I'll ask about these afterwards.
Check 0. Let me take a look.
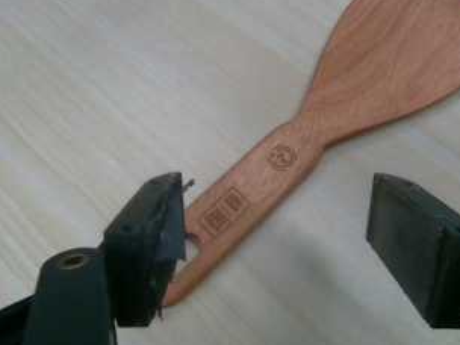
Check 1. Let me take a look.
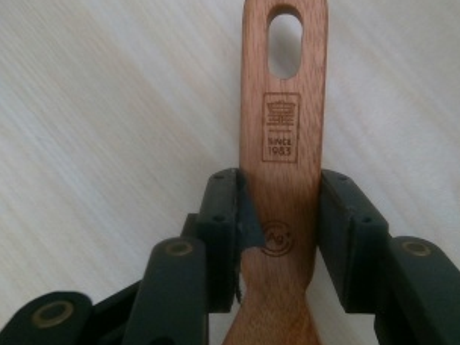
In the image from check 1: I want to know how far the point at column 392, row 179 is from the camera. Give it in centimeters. 12.5 centimetres from the camera.
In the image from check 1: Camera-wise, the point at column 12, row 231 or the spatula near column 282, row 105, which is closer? The spatula near column 282, row 105 is closer to the camera.
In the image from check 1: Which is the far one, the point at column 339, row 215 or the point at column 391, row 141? The point at column 391, row 141 is deeper.
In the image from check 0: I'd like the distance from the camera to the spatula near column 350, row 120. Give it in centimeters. 14.9 centimetres.
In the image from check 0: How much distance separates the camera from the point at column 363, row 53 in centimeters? That's 16.4 centimetres.
